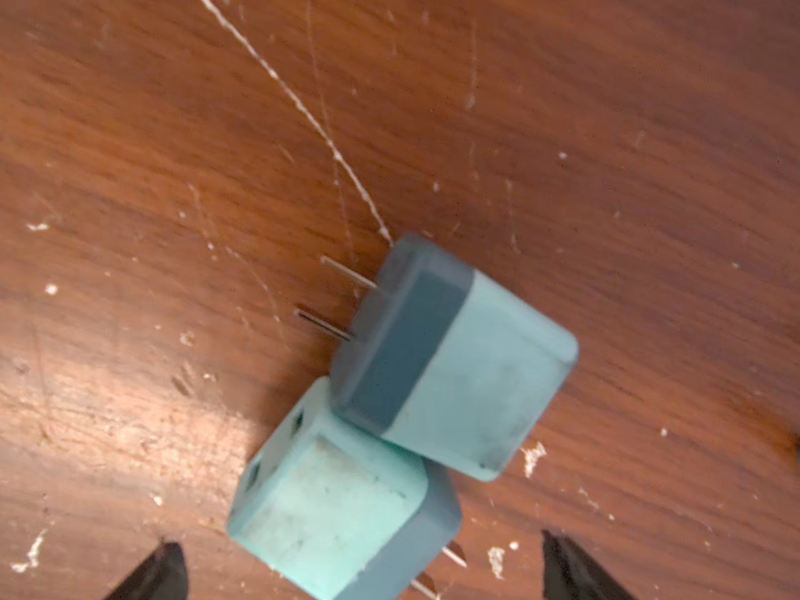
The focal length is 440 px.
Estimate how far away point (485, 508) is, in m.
0.142
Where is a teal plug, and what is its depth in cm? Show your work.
Location: (450, 367)
Endpoints: (375, 434), (474, 268)
Size in the image = √((474 − 375)² + (434 − 268)²) = 193 px
Physical size ≈ 4.0 cm
Distance from the camera = focal length × physical size / size in the image = 440 × 4.0 / 193 = 9.1 cm
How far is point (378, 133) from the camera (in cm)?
10.8
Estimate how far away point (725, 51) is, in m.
0.110
